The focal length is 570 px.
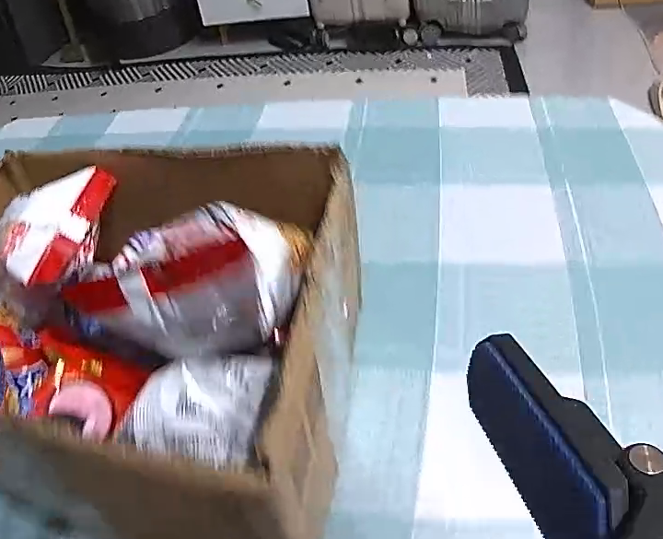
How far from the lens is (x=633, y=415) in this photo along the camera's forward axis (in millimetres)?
264

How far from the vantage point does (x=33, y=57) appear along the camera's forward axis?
2.26 m

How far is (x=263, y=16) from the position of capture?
1.98m

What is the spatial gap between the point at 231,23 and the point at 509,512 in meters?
2.37

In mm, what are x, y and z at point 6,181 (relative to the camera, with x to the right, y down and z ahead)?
(-198, -50, 304)

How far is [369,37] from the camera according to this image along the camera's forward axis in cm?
191.9

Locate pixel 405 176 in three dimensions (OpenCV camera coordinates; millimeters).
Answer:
(57, -69, 427)

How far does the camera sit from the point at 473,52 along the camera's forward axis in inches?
69.18

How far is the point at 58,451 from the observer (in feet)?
0.54

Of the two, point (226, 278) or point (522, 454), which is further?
point (226, 278)

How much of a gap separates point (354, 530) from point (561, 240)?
228 millimetres

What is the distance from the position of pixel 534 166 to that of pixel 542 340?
0.546 feet

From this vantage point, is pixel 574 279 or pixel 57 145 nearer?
pixel 574 279

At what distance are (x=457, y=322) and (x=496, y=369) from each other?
0.22 meters

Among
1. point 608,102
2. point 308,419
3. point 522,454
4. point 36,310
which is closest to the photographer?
point 522,454

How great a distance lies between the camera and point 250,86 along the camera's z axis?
184.0cm

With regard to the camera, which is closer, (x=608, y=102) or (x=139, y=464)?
(x=139, y=464)

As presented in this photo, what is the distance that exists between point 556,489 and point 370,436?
7.95 inches

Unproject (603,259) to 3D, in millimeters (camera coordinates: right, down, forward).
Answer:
(180, -1, 343)

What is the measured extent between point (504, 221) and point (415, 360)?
12.9 centimetres

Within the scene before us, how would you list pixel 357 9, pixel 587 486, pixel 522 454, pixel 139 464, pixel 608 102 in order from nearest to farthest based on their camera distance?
pixel 587 486 < pixel 522 454 < pixel 139 464 < pixel 608 102 < pixel 357 9

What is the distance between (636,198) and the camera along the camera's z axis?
0.38 m

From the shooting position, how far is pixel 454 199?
402 mm
